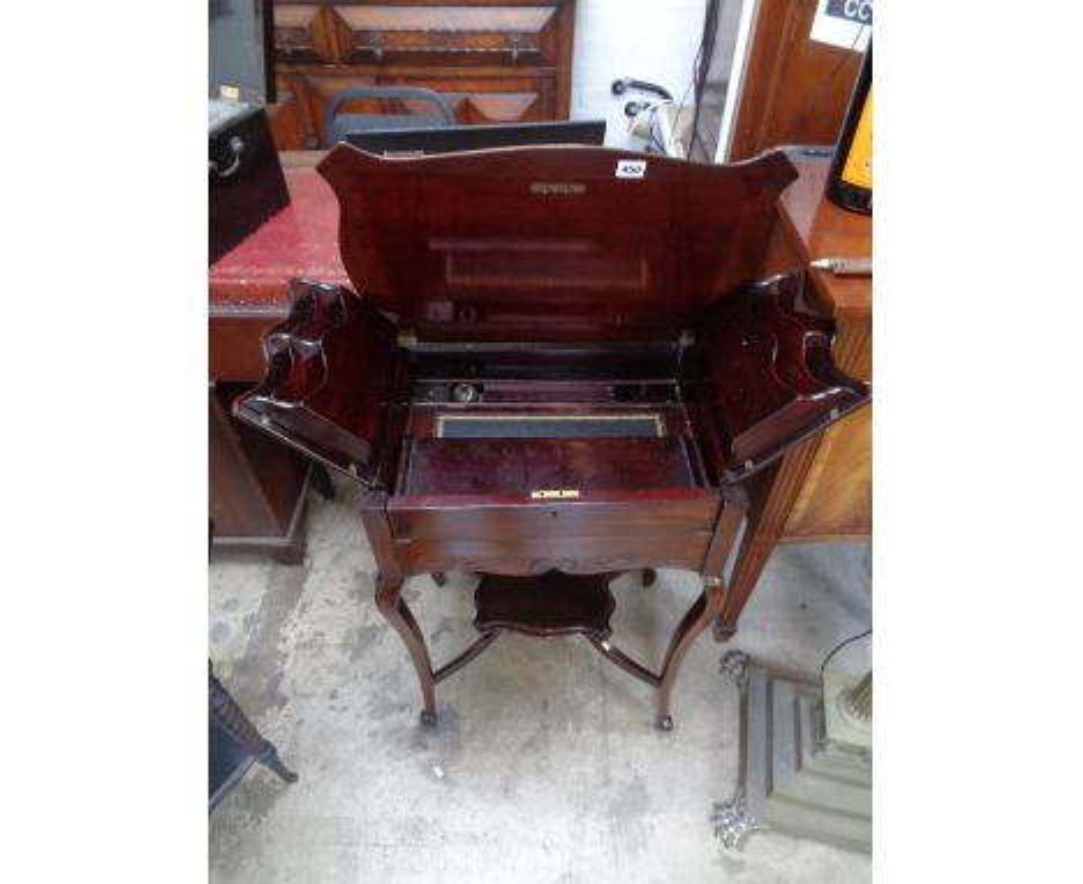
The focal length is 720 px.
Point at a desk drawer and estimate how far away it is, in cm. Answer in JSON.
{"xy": [551, 519], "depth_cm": 100.6}
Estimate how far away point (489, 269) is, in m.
1.019
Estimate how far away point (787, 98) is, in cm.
149.7
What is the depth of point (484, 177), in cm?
88.3
